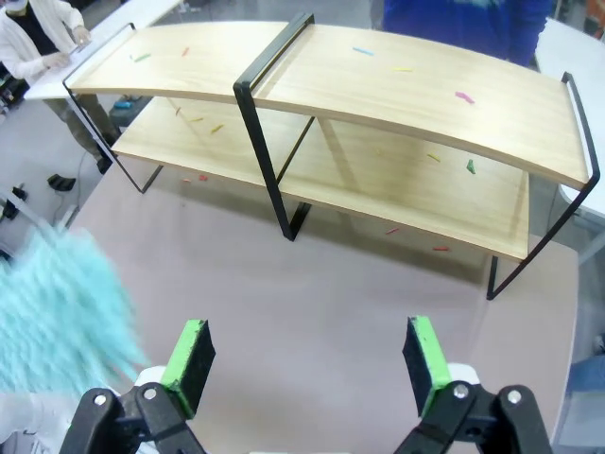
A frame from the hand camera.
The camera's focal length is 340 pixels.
How much distance separates the camera from the spot at x=245, y=67? Report lengths in metres. Format: JSON
Answer: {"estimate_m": 0.409}
Measure how far the shelves @ x=378, y=90 and the spot at x=462, y=384 are from each other. Report lengths in metres. Format: JSON
Answer: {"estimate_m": 0.340}
Distance of the spot at x=309, y=23 from the lens? Report lengths in metres. Format: JSON
Answer: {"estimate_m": 0.442}
Does the spot at x=171, y=392 lie beyond 0.2 m of the camera? Format: JSON
Answer: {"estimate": false}
Estimate the distance between the camera and the shelves @ x=378, y=90. Report lengths in metres. Format: JSON
Answer: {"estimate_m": 0.355}
whats closer to the camera the spot at x=562, y=115 or the spot at x=238, y=179
Format: JSON
Answer: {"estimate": "spot at x=562, y=115"}
Work out which of the spot at x=462, y=384 and the spot at x=326, y=16 is closer to the camera. Format: JSON
Answer: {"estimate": "spot at x=462, y=384"}
